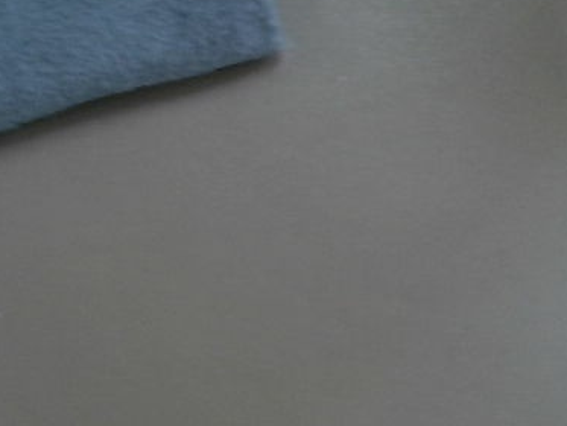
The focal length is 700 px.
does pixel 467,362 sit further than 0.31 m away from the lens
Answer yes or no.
No.

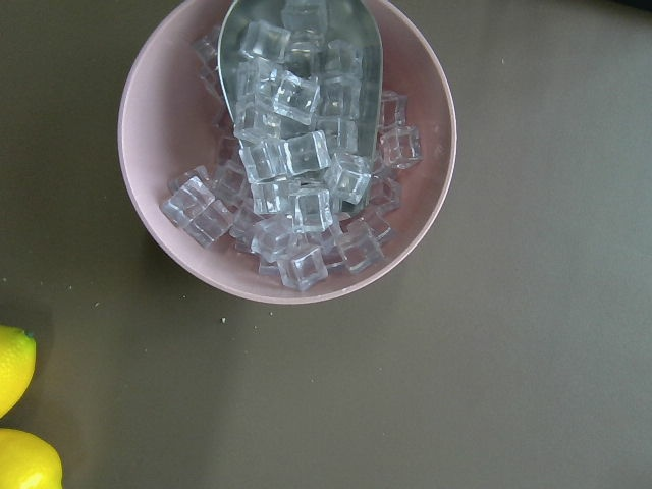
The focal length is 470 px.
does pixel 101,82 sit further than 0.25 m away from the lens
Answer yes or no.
Yes.

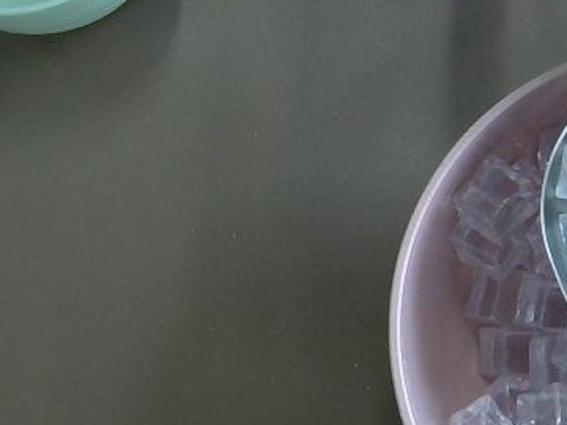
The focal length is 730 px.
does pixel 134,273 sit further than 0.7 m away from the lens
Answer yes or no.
No.

